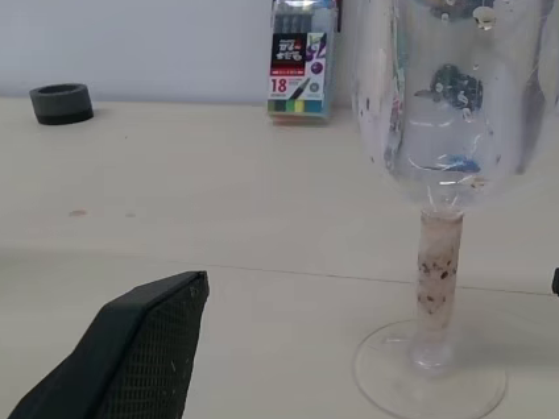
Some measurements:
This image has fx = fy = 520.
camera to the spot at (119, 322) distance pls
Approx. 7.5 cm.
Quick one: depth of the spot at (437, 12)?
Approx. 16.1 cm.
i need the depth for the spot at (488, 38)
Approx. 16.3 cm.
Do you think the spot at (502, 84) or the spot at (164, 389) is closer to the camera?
The spot at (164, 389).
